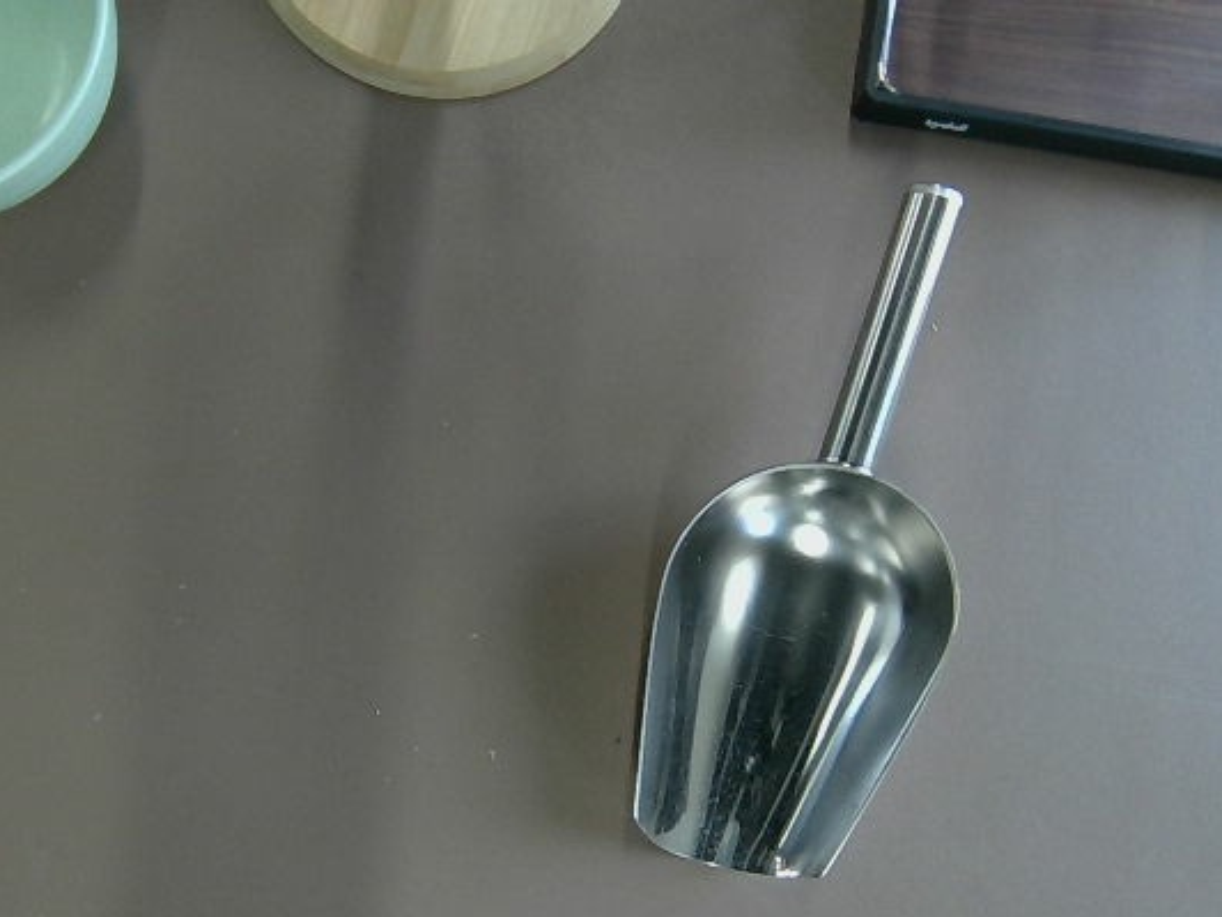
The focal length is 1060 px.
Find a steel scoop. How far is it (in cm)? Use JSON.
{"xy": [805, 619], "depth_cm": 36.4}
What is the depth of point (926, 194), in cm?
33.7
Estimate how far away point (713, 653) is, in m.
0.364
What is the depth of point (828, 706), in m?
0.363
